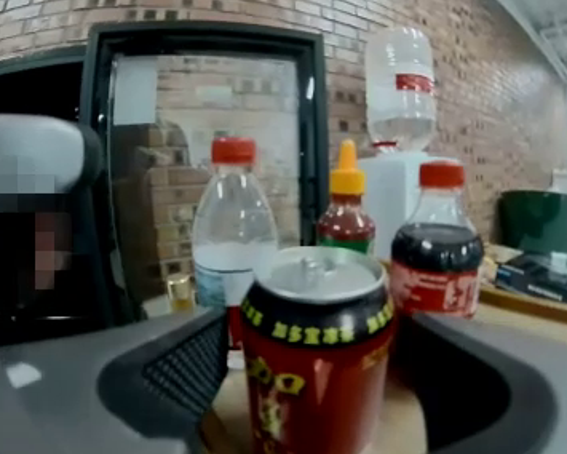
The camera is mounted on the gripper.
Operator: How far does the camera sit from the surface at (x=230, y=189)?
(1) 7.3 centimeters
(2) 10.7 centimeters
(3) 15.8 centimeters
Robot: 3
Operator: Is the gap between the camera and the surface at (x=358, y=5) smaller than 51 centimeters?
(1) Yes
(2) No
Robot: 2
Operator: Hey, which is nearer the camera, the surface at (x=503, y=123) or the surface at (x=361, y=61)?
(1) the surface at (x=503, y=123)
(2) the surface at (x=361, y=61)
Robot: 2
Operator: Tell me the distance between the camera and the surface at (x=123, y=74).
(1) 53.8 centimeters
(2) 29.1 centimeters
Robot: 2
